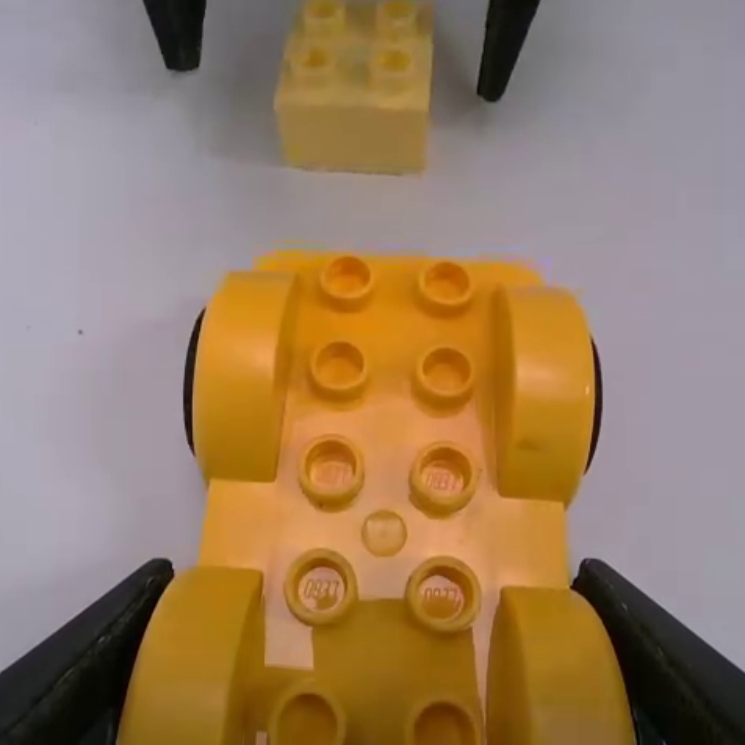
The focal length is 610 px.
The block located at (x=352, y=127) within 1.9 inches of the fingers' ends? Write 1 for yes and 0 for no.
0
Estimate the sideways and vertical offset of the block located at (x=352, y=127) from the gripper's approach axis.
0.1 inches left, then 2.5 inches up
